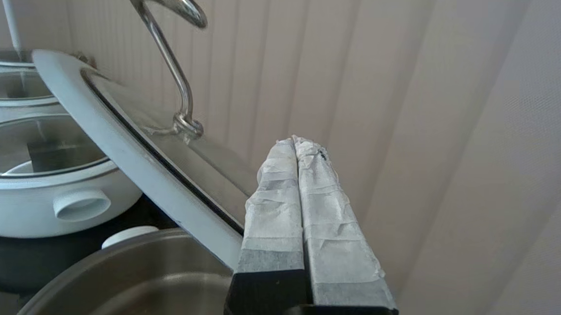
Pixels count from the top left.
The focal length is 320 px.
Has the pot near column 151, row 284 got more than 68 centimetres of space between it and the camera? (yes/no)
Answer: No
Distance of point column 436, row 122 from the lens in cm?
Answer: 28.8
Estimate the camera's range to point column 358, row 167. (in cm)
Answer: 35.7
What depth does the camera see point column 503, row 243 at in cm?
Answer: 26.4
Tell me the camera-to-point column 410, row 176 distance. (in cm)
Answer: 31.4
